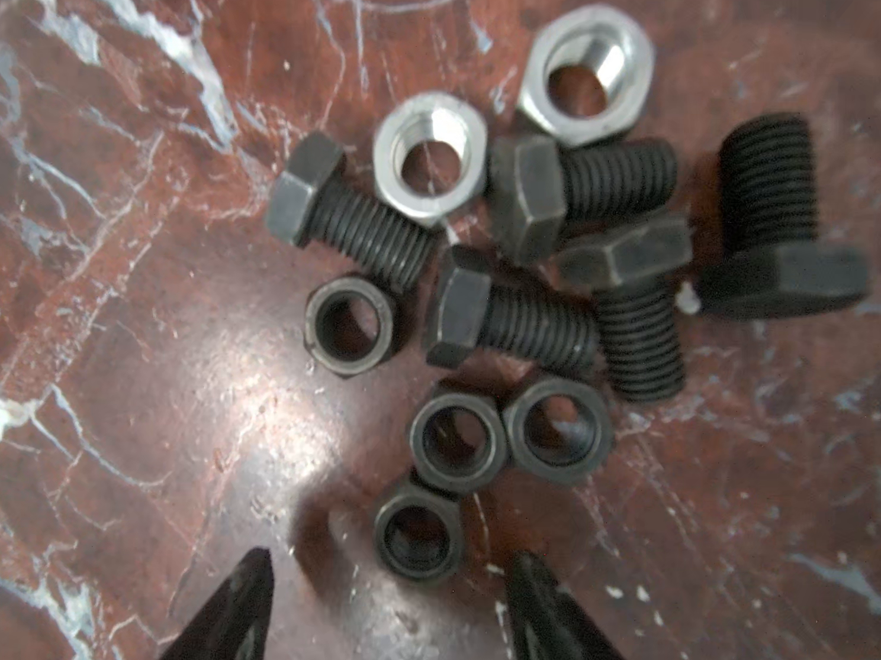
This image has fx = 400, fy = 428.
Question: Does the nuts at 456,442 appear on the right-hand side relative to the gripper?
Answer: Yes

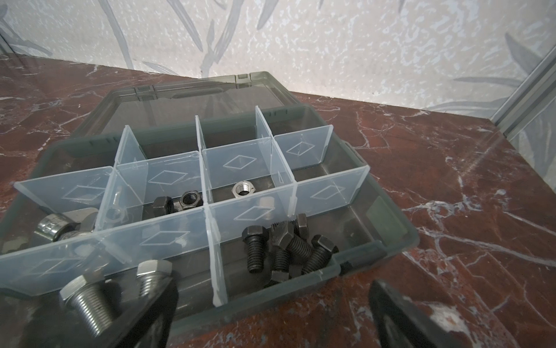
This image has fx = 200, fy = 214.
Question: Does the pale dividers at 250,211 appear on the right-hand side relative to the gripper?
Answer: No

